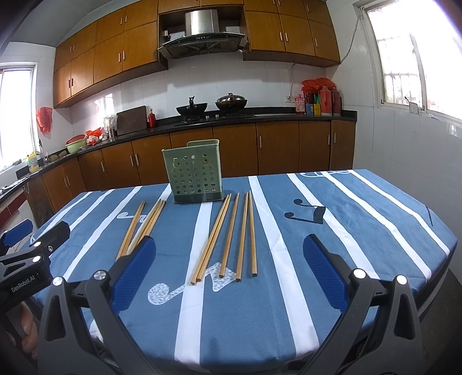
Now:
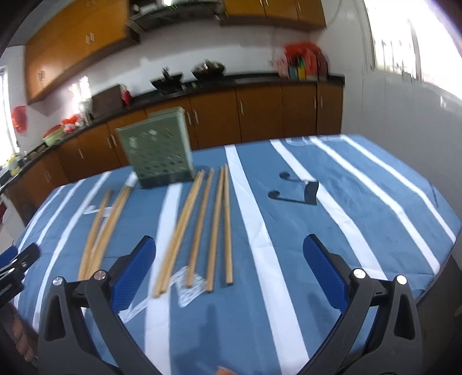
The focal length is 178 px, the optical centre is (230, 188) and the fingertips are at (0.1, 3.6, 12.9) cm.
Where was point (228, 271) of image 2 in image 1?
[253, 266]
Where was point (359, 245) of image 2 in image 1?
[357, 254]
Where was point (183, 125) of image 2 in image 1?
[218, 154]
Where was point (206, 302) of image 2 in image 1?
[234, 288]
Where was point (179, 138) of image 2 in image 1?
[215, 165]
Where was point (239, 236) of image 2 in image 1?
[262, 243]
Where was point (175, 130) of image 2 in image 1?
[212, 157]
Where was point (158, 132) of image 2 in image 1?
[197, 157]
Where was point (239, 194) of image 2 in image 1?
[261, 214]
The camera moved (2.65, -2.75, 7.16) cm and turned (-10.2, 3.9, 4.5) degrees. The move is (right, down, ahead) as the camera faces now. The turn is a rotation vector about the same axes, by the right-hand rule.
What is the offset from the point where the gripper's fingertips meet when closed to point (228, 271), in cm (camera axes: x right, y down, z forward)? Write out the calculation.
Match in image 1: (253, 266)
Lens distortion: small
Without the rotation = (253, 266) rotated by (10.2, -3.9, -4.5) degrees = (244, 229)
Parallax in y = 229 - 271 = -42 px
Pixels from centre = 229 - 188 = 41 px
Depth = (focal length * move down - pixels from centre * move ahead) / parallax = (178 * (-2.75) - 41 * 7.16) / (-42) = (-489.5 - 293.56) / (-42) = -783.06 / (-42) = 18.6 cm
Right of the camera: about -0.2 cm
Down from the camera: about 9.4 cm
From the fingertips = (right, down, depth) - fingertips = (-0.2, 9.4, 18.6) - (0.1, 3.6, 12.9) = (-0.3, 5.8, 5.7) cm
Would the fingertips close on that exact spot? no
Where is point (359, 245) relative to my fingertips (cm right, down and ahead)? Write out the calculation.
Match in image 1: (357, 254)
Lens distortion: noticeable, but triangulation still works here
Without the rotation = (357, 254) rotated by (10.2, -3.9, -4.5) degrees = (338, 209)
Parallax in y = 209 - 245 = -36 px
Pixels from centre = 209 - 188 = 21 px
Depth = (focal length * move down - pixels from centre * move ahead) / parallax = (178 * (-2.75) - 21 * 7.16) / (-36) = (-489.5 - 150.36) / (-36) = -639.86 / (-36) = 17.8 cm
Right of the camera: about 17.0 cm
Down from the camera: about 7.6 cm
From the fingertips = (right, down, depth) - fingertips = (17.0, 7.6, 17.8) - (0.1, 3.6, 12.9) = (16.9, 4.0, 4.9) cm
Would the fingertips close on that exact spot? no
